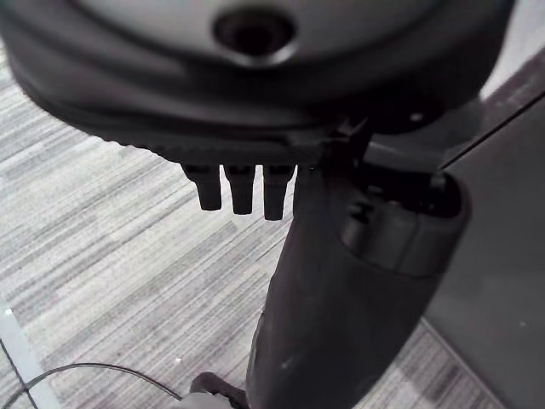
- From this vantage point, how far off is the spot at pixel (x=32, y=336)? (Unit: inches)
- Roughly 21.2 inches from the viewpoint.
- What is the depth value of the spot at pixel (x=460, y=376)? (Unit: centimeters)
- Approximately 59.8 centimeters.
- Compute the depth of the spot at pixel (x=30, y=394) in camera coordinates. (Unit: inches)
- 19.7 inches or so.
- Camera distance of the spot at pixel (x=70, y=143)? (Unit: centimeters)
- Approximately 70.7 centimeters.
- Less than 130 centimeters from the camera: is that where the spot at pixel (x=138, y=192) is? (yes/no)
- Yes.
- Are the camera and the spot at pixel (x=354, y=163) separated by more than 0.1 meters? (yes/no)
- No.
